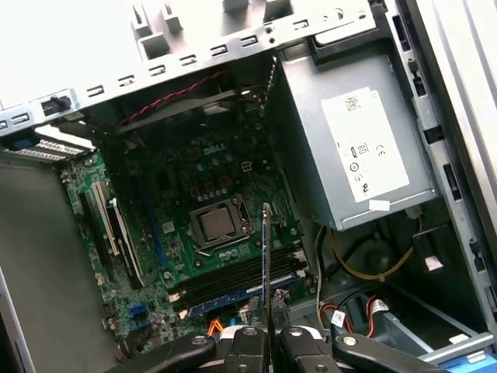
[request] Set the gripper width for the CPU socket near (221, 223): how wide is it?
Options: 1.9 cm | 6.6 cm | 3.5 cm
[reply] 6.6 cm
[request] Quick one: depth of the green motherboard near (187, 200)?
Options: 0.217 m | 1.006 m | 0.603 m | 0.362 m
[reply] 0.362 m
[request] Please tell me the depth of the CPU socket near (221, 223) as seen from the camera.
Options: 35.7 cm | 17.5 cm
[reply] 35.7 cm
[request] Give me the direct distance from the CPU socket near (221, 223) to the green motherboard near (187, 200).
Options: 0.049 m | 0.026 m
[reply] 0.049 m
